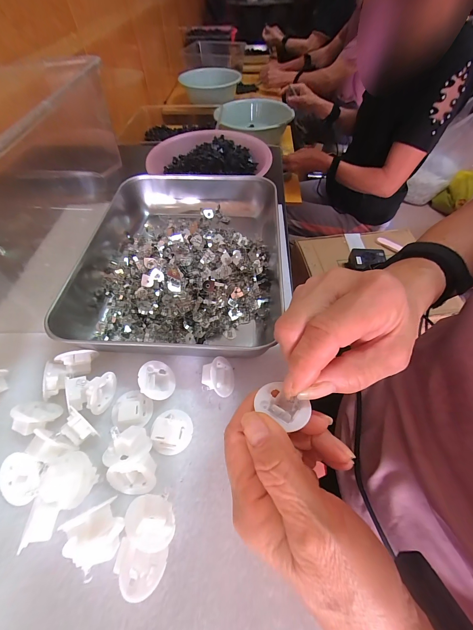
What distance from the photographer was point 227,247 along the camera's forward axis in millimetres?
288

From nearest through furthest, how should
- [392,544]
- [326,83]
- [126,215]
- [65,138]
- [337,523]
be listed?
[337,523] → [392,544] → [126,215] → [65,138] → [326,83]

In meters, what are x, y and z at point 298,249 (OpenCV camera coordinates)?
(0.180, -0.189, 0.746)

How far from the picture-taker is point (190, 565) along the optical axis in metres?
0.163

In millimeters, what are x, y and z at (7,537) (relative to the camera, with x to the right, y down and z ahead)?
(-154, 149, 173)

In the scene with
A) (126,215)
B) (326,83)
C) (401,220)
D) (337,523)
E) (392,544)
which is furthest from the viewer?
(401,220)

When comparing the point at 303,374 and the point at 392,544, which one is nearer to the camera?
the point at 303,374

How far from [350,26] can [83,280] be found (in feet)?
6.498

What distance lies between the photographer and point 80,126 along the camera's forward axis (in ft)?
1.515

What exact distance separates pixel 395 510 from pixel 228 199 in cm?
39.5

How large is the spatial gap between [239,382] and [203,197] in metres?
0.262

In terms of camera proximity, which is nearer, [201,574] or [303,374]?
[303,374]

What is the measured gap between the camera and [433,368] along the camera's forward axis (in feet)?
0.803

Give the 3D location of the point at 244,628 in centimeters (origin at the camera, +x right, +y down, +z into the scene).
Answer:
(0.5, 18.0, 14.8)

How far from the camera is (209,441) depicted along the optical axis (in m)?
0.203

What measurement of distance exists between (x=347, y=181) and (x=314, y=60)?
128.0cm

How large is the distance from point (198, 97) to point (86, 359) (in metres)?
1.597

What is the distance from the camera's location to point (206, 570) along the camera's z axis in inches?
6.39

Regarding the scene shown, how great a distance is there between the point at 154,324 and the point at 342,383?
6.94 inches

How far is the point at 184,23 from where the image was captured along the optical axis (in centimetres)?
171.2

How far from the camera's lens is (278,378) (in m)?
0.235

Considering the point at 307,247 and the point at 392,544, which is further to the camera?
the point at 307,247

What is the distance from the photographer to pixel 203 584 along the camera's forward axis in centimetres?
15.9
